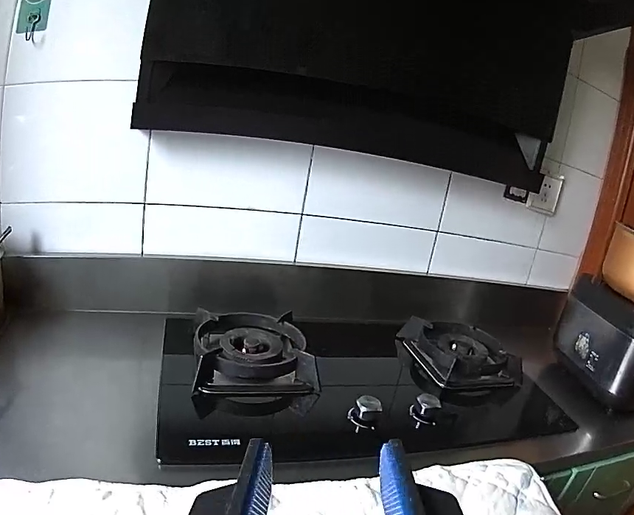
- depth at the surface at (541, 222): 1132 mm
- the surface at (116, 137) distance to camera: 828 mm
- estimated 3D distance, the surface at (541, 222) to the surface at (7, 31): 1359 mm
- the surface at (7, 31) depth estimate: 686 mm
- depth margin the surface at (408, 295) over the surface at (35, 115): 312 mm
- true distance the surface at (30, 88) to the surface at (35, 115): 59 mm
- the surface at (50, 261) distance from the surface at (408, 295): 815 mm
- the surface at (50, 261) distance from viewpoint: 837 mm
